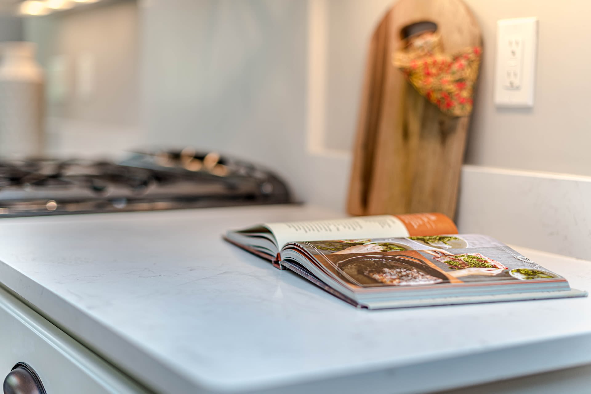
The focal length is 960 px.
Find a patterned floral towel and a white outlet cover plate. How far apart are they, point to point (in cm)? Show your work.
Patterned floral towel: pixel (440, 72), depth ≈ 122.9 cm
White outlet cover plate: pixel (516, 62), depth ≈ 117.4 cm
Difference across the image ≈ 8.5 cm
Depth difference = 122.9 - 117.4 = 5.5 cm
Total distance = √(difference across the image² + depth difference²) = √(8.5² + 5.5²) = 10.1 cm
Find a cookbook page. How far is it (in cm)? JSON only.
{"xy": [425, 262], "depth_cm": 93.0}
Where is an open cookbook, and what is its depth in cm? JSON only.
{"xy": [402, 260], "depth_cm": 92.9}
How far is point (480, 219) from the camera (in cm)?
122.6
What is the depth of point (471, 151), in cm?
126.8
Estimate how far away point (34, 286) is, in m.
0.93
